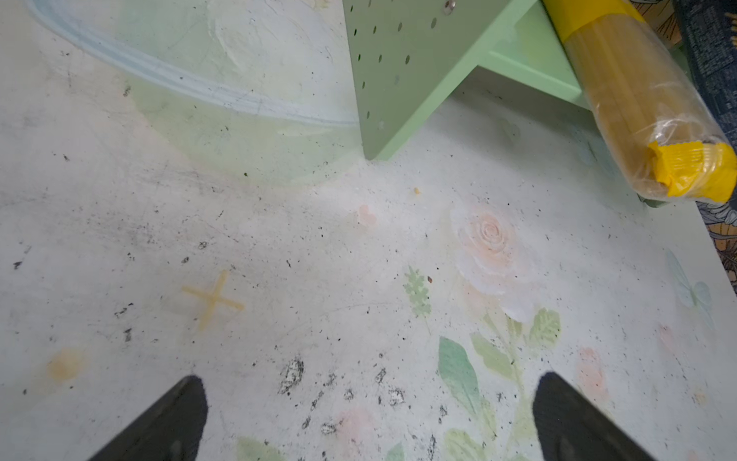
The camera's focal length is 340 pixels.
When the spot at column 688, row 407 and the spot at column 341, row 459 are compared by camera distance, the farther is the spot at column 688, row 407.
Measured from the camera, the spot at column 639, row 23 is 222 mm away.
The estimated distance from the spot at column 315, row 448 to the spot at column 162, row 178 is 166 mm.
